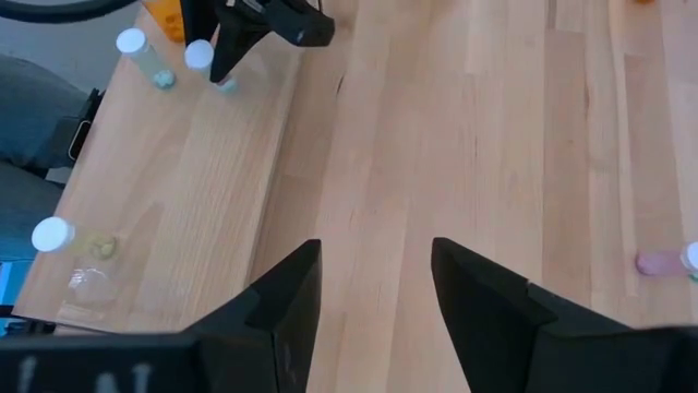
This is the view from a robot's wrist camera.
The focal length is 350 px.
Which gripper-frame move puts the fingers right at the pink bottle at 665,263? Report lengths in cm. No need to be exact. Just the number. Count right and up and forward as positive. (28, -11, 18)
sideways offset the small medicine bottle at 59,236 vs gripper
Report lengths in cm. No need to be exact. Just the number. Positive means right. -23
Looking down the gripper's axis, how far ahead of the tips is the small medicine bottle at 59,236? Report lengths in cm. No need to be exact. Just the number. 14
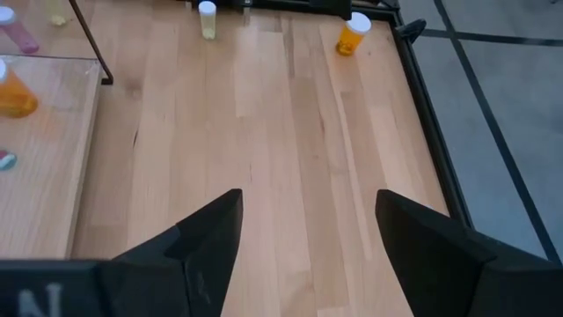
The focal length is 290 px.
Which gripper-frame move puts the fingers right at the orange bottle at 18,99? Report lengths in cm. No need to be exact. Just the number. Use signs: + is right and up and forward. (-32, 0, 23)
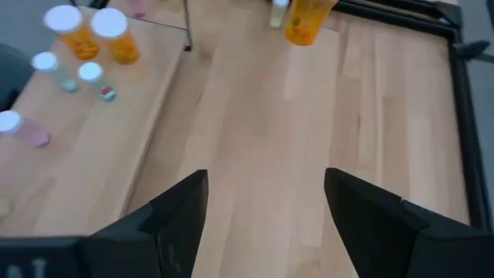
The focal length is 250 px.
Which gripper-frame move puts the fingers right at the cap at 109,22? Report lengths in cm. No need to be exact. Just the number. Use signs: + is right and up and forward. (-20, 8, 28)
